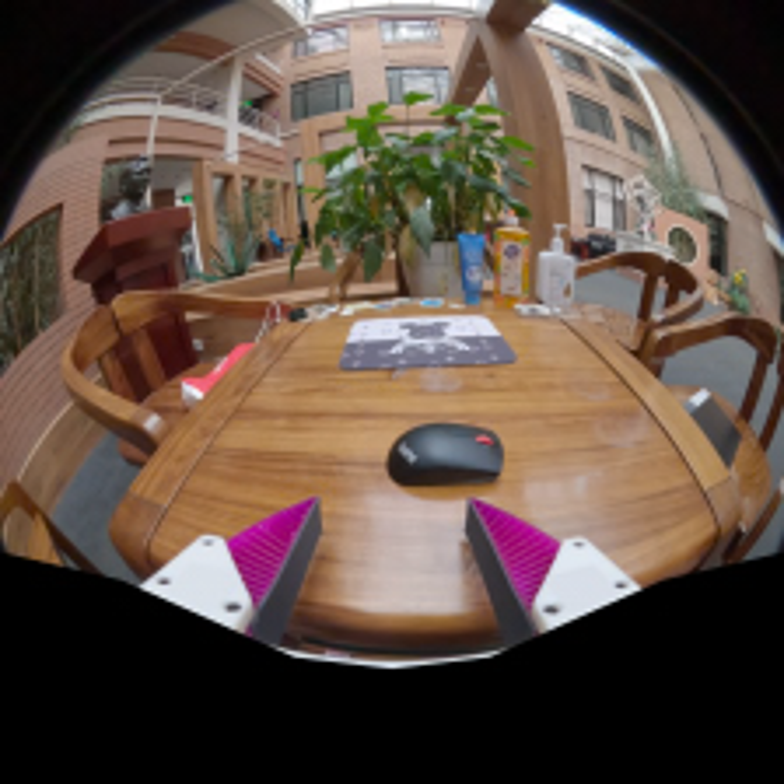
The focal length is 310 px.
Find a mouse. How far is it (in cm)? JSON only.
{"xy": [439, 453], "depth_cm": 23.5}
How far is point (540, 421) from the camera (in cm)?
29.1
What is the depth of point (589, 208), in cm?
495.1
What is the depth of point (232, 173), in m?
4.250
